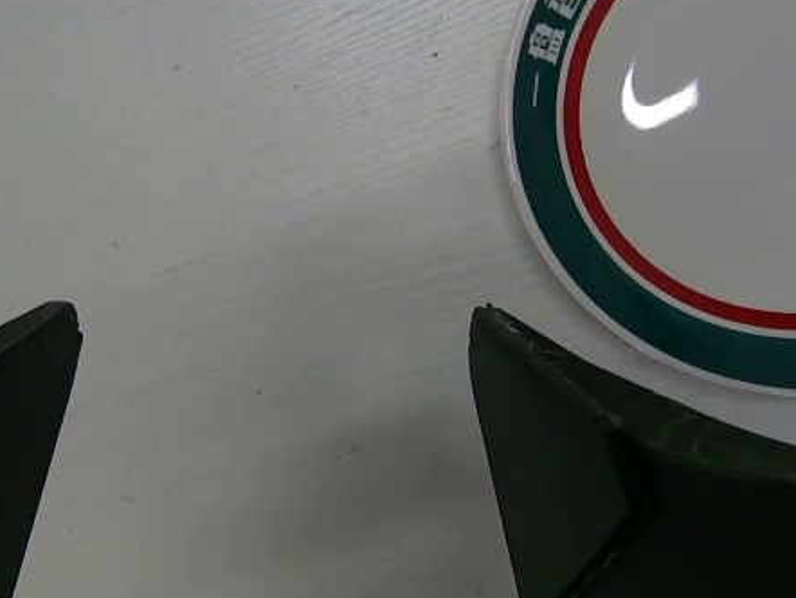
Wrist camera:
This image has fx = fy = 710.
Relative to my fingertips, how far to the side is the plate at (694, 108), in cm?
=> Something like 13.4 centimeters to the right.
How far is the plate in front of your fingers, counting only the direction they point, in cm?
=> Looks like 9.7 centimeters.
